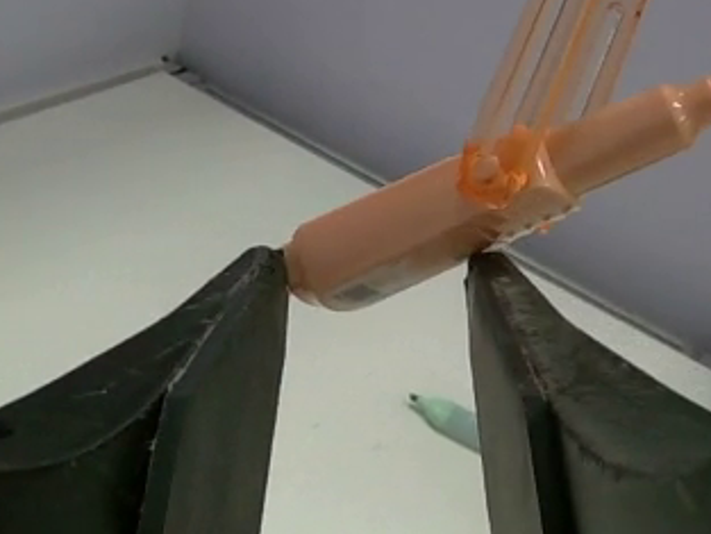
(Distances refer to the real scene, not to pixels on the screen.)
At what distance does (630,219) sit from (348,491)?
1.341 ft

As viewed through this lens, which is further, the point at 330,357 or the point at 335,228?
the point at 330,357

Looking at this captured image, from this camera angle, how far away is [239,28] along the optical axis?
38.61 inches

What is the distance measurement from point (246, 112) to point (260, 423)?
0.858m

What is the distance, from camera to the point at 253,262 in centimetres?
13.7

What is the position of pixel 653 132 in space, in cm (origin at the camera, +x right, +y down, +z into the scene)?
(4.1, -1.9, 12.0)

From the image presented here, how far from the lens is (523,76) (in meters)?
0.128

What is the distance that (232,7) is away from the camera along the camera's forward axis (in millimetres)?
975

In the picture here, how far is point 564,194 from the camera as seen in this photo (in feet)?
0.414

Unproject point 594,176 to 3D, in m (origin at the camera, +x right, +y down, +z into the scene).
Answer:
(0.034, -0.013, 0.125)

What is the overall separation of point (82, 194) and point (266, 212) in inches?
6.17

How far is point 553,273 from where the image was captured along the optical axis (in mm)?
849

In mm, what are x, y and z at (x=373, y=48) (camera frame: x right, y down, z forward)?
(19, -226, 902)

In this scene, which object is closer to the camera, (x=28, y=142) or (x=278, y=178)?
(x=28, y=142)

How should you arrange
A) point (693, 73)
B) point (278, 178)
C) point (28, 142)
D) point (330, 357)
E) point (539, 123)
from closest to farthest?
point (539, 123), point (330, 357), point (693, 73), point (28, 142), point (278, 178)

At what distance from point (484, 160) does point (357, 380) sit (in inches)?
21.35

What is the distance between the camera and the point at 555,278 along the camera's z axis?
84.1 cm

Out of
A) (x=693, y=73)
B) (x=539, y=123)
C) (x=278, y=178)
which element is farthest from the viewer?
(x=278, y=178)

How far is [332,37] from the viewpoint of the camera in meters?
0.922

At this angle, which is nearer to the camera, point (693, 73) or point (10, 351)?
point (10, 351)

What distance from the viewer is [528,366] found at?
3.68 inches

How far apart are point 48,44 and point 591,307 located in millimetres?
574
